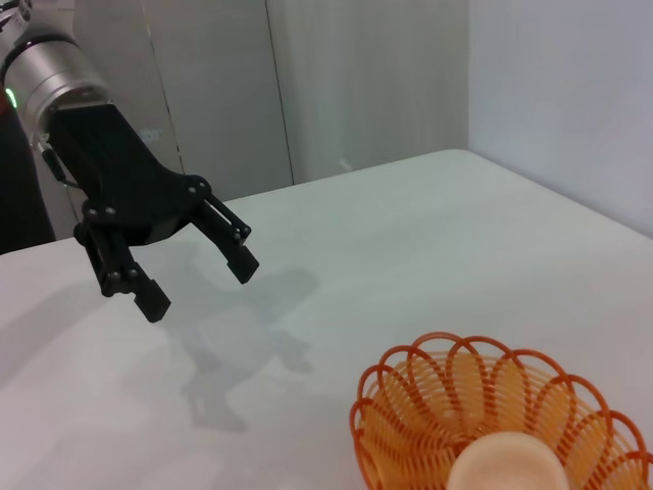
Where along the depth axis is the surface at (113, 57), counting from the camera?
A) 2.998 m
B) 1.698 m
B
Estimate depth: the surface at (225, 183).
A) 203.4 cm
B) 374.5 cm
A
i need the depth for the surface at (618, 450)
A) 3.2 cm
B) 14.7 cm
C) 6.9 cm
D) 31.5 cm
D
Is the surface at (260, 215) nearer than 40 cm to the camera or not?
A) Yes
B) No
B
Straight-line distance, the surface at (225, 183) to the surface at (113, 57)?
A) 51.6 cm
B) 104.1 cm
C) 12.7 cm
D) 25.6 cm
A
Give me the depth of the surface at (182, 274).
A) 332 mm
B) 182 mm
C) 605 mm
C
